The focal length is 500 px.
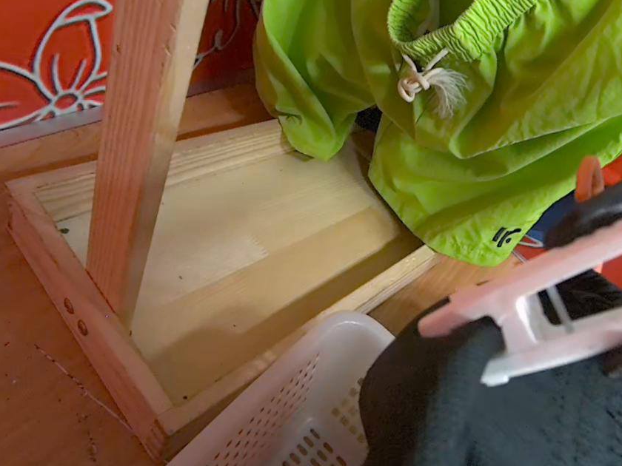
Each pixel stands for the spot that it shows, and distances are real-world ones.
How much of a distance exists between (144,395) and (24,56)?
13.09 inches

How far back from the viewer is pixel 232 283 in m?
0.500

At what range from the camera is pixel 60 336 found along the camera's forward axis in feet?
1.347

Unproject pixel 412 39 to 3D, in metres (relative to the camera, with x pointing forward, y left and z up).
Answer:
(0.503, -0.106, 0.183)

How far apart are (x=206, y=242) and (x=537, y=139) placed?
343 mm

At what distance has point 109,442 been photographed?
37.6 cm

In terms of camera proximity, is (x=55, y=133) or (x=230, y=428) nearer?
(x=230, y=428)

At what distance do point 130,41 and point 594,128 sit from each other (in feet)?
1.341

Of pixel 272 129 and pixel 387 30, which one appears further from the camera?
pixel 272 129

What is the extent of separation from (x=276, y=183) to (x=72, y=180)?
0.762 feet

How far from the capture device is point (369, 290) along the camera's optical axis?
0.527 metres

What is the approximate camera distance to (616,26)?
14.98 inches

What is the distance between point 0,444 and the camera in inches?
13.86

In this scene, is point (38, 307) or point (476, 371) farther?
point (38, 307)

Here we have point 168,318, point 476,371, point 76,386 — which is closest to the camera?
point 476,371

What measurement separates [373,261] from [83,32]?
0.382 metres

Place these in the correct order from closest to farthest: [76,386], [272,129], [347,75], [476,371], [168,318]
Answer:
[476,371] < [76,386] < [168,318] < [347,75] < [272,129]

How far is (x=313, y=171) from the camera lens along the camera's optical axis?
0.656 meters

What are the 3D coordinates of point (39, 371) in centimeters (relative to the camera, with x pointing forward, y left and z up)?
(39.0, 20.2, -9.9)

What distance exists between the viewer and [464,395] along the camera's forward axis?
89 mm

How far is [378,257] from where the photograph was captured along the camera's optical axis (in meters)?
0.606

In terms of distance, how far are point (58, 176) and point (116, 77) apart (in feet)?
0.648

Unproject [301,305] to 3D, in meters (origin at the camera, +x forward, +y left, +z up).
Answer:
(0.517, 0.007, -0.071)
